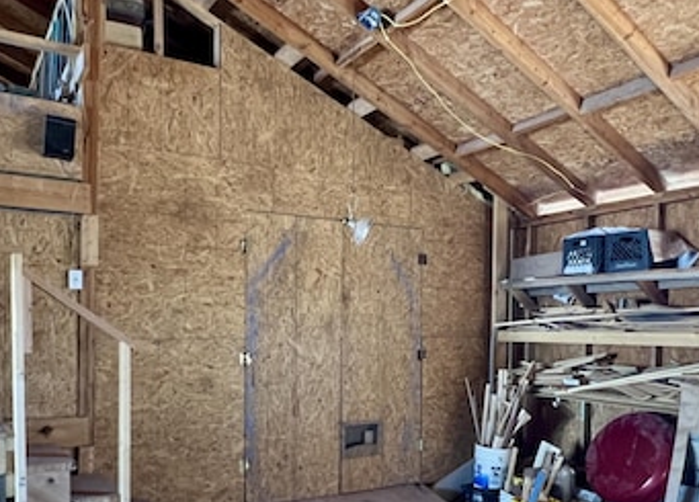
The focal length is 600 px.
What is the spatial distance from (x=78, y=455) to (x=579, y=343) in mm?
3941

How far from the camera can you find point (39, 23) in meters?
5.56

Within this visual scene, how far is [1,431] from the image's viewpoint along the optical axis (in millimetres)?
2938

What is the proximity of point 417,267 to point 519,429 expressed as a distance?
1591 millimetres

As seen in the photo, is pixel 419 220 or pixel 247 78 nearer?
pixel 247 78

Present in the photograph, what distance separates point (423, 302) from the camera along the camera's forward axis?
561 cm

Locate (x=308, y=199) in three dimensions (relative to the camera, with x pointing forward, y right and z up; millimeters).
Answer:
(4954, -365, 437)

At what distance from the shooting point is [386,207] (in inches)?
213

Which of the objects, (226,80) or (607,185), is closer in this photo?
(226,80)

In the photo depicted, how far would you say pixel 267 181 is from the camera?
4735 mm

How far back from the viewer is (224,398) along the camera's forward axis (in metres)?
4.52

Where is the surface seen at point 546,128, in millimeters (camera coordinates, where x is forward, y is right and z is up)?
(4885, 1486, 976)

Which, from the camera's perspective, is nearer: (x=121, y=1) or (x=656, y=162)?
(x=121, y=1)

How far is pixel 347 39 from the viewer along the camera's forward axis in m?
4.53

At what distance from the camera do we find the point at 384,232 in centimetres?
539

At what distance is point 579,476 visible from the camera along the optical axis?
5.37 meters

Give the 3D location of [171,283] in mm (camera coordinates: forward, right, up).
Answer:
(4263, -1320, -234)

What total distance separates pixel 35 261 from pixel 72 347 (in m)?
0.62

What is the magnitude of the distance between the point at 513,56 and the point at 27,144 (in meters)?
3.19

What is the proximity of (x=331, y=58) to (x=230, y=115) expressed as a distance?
0.91 m

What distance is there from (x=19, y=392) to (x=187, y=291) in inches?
65.5
